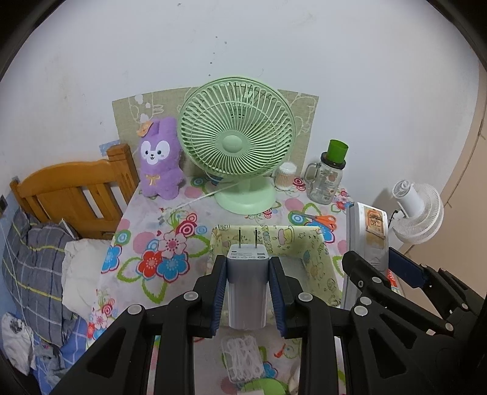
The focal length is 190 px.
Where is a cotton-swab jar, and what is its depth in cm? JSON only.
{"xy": [286, 176], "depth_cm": 52.5}
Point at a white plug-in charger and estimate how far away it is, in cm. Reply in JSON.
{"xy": [247, 292], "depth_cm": 11.7}
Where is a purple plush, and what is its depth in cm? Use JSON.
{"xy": [159, 160], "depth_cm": 43.7}
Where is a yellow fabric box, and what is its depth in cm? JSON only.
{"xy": [319, 267], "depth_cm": 29.8}
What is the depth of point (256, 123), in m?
0.270
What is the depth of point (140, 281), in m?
0.326
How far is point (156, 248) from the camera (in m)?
0.387
